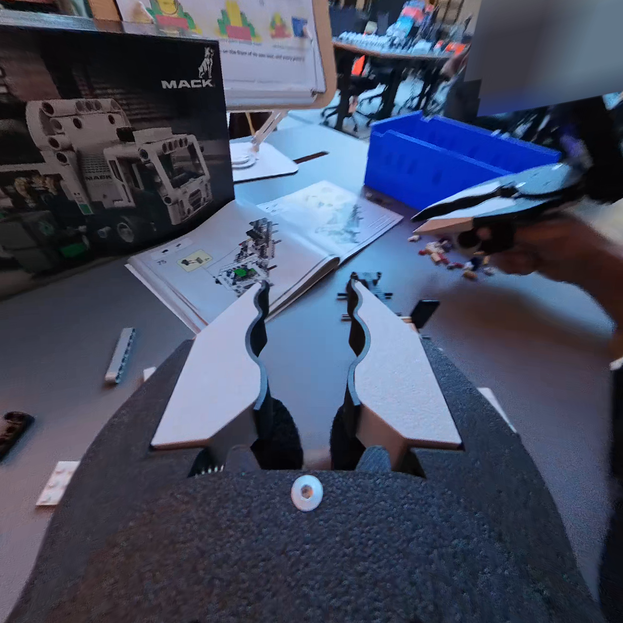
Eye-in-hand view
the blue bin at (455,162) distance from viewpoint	40 cm
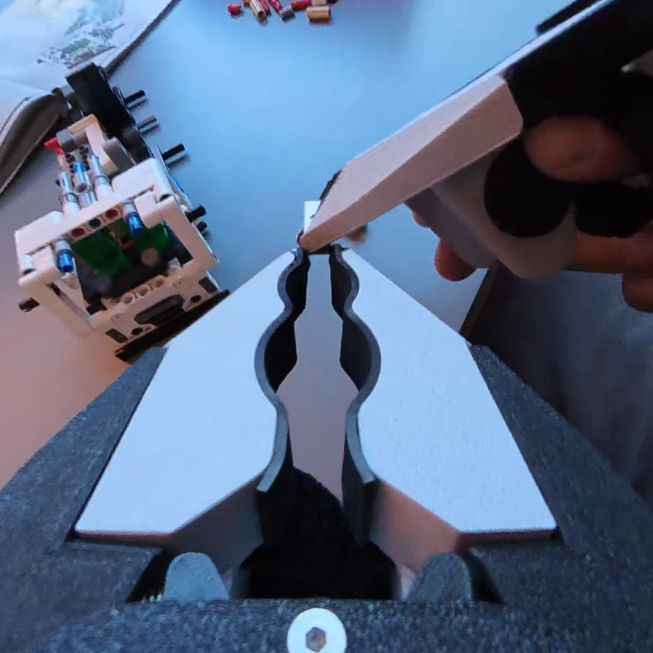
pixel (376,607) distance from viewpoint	5 cm
